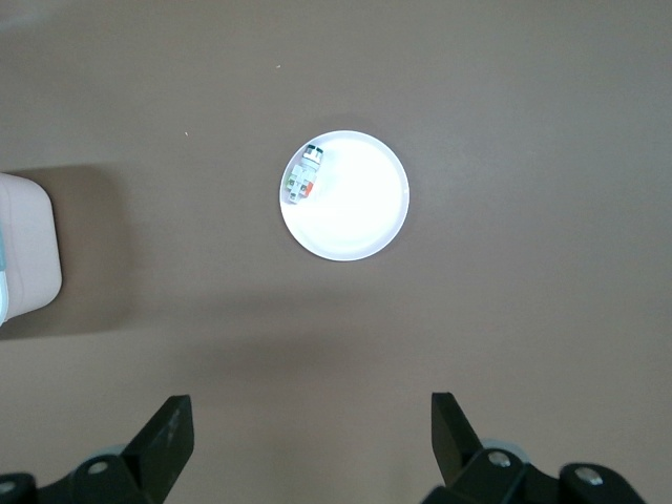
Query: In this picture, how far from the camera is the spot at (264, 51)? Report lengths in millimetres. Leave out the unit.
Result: 585
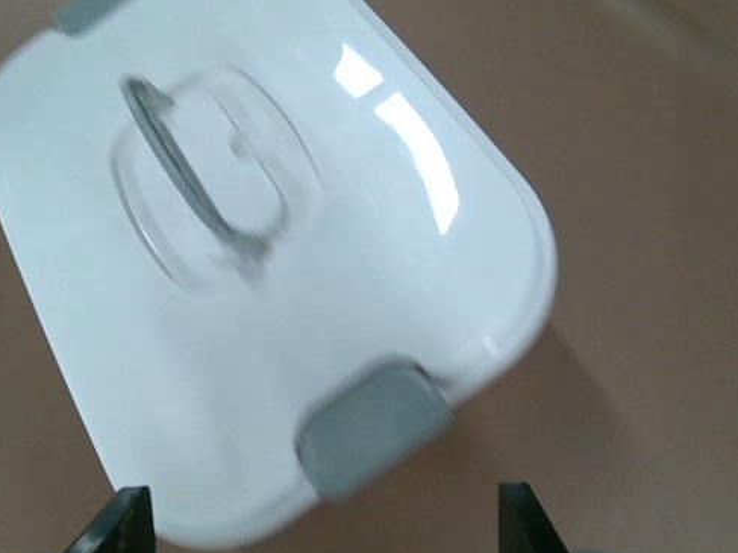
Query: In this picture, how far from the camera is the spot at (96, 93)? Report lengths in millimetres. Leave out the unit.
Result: 338
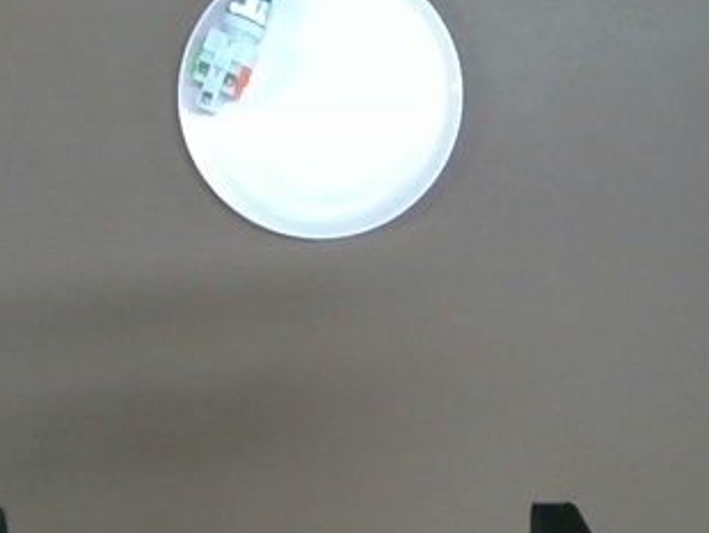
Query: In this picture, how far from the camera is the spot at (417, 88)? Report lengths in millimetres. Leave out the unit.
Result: 581
